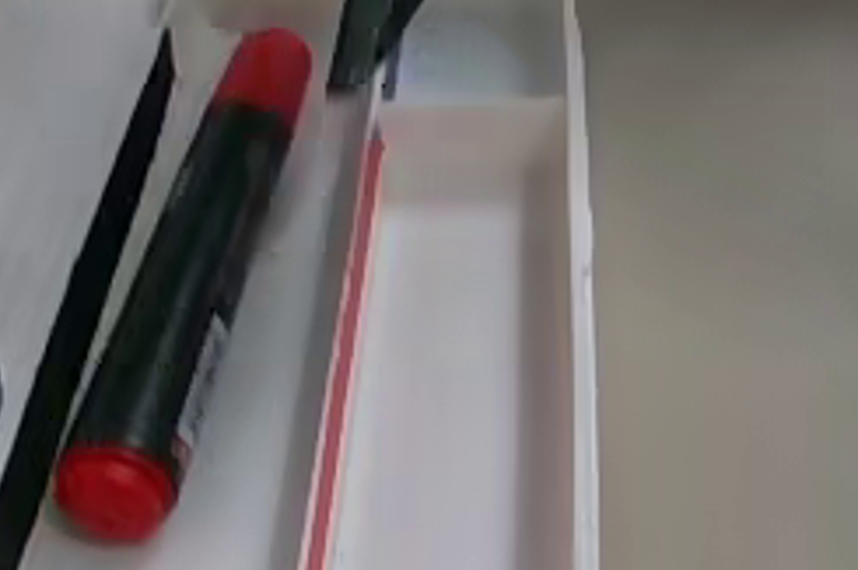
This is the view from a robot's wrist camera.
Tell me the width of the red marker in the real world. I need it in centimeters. 1.7
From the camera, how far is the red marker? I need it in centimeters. 20.7
